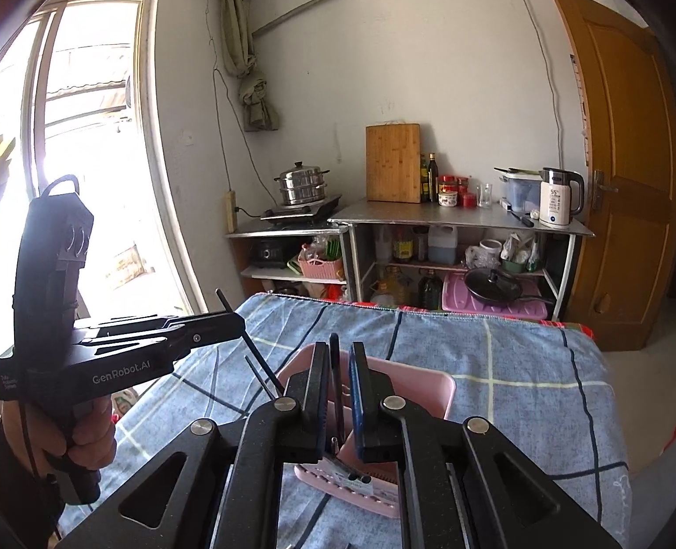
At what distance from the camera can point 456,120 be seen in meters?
1.163

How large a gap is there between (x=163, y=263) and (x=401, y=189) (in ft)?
4.540

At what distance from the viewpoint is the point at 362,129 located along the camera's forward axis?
138.7 centimetres

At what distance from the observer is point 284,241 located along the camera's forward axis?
4.898ft

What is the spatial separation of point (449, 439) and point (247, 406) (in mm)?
364

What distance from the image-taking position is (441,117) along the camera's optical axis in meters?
1.188

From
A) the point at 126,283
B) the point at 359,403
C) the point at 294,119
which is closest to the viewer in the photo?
the point at 359,403

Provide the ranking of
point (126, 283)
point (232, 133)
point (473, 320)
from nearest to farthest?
point (473, 320), point (232, 133), point (126, 283)

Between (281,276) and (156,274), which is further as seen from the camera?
(156,274)

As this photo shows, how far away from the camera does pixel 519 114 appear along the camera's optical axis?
0.991m

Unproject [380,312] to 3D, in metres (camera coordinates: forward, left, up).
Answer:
(0.530, -0.085, -0.076)

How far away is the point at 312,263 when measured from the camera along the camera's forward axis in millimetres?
1319

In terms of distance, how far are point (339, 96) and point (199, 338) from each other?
63.53 inches

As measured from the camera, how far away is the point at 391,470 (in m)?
0.237

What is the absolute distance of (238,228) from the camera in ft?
4.820

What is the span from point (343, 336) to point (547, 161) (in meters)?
1.440

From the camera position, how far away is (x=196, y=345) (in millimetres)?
148

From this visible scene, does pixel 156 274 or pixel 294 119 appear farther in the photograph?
pixel 156 274

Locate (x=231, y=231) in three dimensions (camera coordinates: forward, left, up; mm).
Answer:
(1436, 600, 245)

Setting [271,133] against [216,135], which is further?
[271,133]

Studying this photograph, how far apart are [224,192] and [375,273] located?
3.250ft

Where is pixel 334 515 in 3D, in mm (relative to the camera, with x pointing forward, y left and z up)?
(197, 3, -249)

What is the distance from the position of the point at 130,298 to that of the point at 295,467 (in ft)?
10.984
